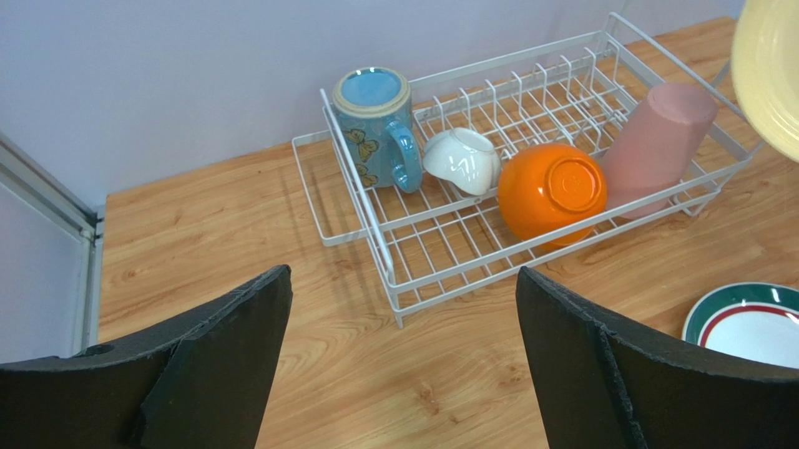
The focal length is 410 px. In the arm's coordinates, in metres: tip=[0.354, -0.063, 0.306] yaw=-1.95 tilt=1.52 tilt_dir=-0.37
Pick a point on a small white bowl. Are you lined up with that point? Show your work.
Small white bowl: pixel (462, 158)
Where the gripper would land if it went straight down: (426, 432)
Gap right in the image ≈ 0.046 m
Gap up in the image ≈ 0.251 m
Image right, in the arm's axes = (cos(yaw), sin(yaw)) = (cos(-1.95), sin(-1.95)) = (-0.370, -0.929)
Image up, in the arm's axes = (-sin(yaw), cos(yaw)) = (0.929, -0.370)
Move = gap right × image right + gap up × image up = 0.046 × (-0.370, -0.929) + 0.251 × (0.929, -0.370) = (0.216, -0.136) m
New position = tip + move = (0.354, -0.063) + (0.216, -0.136) = (0.570, -0.199) m
Length of the move = √(0.216² + (-0.136)²) = 0.255 m
Lined up (within 0.02 m)? 0.255 ≥ 0.02, so no
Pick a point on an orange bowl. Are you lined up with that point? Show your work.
Orange bowl: pixel (553, 188)
Where the gripper would land if it went straight down: (426, 432)
Gap right in the image ≈ 0.130 m
Gap up in the image ≈ 0.194 m
Image right, in the arm's axes = (cos(yaw), sin(yaw)) = (cos(-1.95), sin(-1.95)) = (-0.370, -0.929)
Image up, in the arm's axes = (-sin(yaw), cos(yaw)) = (0.929, -0.370)
Move = gap right × image right + gap up × image up = 0.130 × (-0.370, -0.929) + 0.194 × (0.929, -0.370) = (0.132, -0.193) m
New position = tip + move = (0.354, -0.063) + (0.132, -0.193) = (0.486, -0.256) m
Length of the move = √(0.132² + (-0.193)²) = 0.234 m
Lined up (within 0.02 m)? 0.234 ≥ 0.02, so no
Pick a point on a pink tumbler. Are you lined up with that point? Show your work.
Pink tumbler: pixel (650, 153)
Where the gripper would land if it went straight down: (426, 432)
Gap right in the image ≈ 0.227 m
Gap up in the image ≈ 0.221 m
Image right, in the arm's axes = (cos(yaw), sin(yaw)) = (cos(-1.95), sin(-1.95)) = (-0.370, -0.929)
Image up, in the arm's axes = (-sin(yaw), cos(yaw)) = (0.929, -0.370)
Move = gap right × image right + gap up × image up = 0.227 × (-0.370, -0.929) + 0.221 × (0.929, -0.370) = (0.121, -0.293) m
New position = tip + move = (0.354, -0.063) + (0.121, -0.293) = (0.475, -0.356) m
Length of the move = √(0.121² + (-0.293)²) = 0.317 m
Lined up (within 0.02 m)? 0.317 ≥ 0.02, so no
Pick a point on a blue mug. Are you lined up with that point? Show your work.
Blue mug: pixel (372, 91)
Where the gripper would land if it went straight down: (426, 432)
Gap right in the image ≈ -0.045 m
Gap up in the image ≈ 0.295 m
Image right, in the arm's axes = (cos(yaw), sin(yaw)) = (cos(-1.95), sin(-1.95)) = (-0.370, -0.929)
Image up, in the arm's axes = (-sin(yaw), cos(yaw)) = (0.929, -0.370)
Move = gap right × image right + gap up × image up = -0.045 × (-0.370, -0.929) + 0.295 × (0.929, -0.370) = (0.291, -0.067) m
New position = tip + move = (0.354, -0.063) + (0.291, -0.067) = (0.645, -0.130) m
Length of the move = √(0.291² + (-0.067)²) = 0.299 m
Lined up (within 0.02 m)? 0.299 ≥ 0.02, so no
